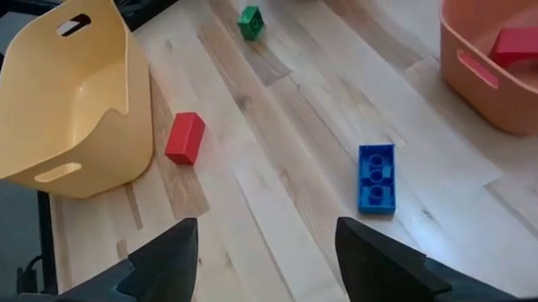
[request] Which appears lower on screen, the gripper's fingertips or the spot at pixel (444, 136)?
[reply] In the image, the gripper's fingertips appear lower than the spot at pixel (444, 136).
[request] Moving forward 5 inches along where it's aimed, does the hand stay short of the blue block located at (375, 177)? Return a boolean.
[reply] true
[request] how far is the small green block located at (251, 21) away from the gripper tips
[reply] The fingertips are 41.0 centimetres from the small green block located at (251, 21).
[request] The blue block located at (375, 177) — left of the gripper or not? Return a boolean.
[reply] false
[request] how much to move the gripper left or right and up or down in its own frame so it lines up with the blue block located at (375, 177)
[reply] To center the blue block located at (375, 177) on the tool axis, the gripper moves 12.5 centimetres right and 5.2 centimetres down.
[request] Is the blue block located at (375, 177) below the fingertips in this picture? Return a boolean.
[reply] False.
